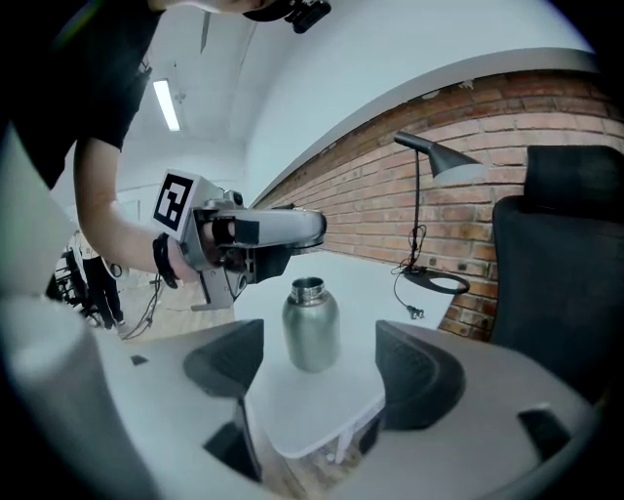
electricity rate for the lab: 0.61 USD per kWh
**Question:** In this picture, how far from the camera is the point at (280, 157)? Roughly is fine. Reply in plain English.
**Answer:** I'd say 1239 mm.

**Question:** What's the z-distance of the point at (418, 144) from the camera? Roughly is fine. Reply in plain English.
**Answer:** Somewhere near 341 mm.

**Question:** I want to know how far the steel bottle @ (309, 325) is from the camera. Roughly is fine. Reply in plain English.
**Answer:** I'd say 150 mm.

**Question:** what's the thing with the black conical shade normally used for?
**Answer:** Lighting up a desk.

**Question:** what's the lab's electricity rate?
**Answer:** It's 0.61 USD per kWh.

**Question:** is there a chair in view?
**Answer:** Yes, there's a black chair on the right.

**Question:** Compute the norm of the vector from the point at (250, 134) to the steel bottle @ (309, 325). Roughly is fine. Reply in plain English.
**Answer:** ~3830 mm

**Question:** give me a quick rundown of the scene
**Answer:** A green bottle with an open metal neck stands on a white table between the two dark gripper fingers. A person in a black top is holding another gripper-like device with a black and white marker on it. A desk lamp, a black chair and a wall are in the background.

